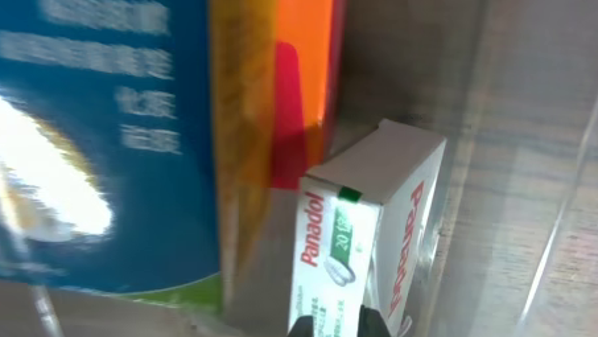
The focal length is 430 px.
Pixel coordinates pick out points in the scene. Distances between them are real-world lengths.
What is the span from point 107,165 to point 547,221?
15.2 centimetres

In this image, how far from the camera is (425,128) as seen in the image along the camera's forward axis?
0.485ft

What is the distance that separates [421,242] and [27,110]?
5.26 inches

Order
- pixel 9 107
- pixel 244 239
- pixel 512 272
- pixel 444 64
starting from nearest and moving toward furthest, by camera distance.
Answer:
1. pixel 9 107
2. pixel 244 239
3. pixel 444 64
4. pixel 512 272

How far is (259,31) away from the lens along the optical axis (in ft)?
0.270

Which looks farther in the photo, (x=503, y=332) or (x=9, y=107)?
(x=503, y=332)

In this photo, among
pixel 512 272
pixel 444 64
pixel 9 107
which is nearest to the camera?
pixel 9 107

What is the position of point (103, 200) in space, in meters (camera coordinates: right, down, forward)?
(-0.034, 0.006, 0.075)

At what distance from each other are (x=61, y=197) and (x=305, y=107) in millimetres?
55

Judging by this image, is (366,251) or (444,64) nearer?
(366,251)

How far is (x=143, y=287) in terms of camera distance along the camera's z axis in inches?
3.32

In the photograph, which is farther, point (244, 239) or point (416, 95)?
point (416, 95)

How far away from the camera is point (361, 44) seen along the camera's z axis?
138mm

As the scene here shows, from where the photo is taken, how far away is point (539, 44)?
0.130 metres

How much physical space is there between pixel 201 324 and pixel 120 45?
0.576ft

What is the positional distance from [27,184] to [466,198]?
0.449 feet

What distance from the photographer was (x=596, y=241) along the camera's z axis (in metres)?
0.157

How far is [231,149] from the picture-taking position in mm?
75

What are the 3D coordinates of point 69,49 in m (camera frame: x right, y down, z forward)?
(-0.033, -0.017, 0.063)

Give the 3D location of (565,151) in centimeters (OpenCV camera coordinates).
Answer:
(9.2, -0.6, 14.3)

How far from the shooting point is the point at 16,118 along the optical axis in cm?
7.0

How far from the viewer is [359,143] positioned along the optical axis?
0.119 metres

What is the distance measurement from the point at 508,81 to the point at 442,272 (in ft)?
0.267
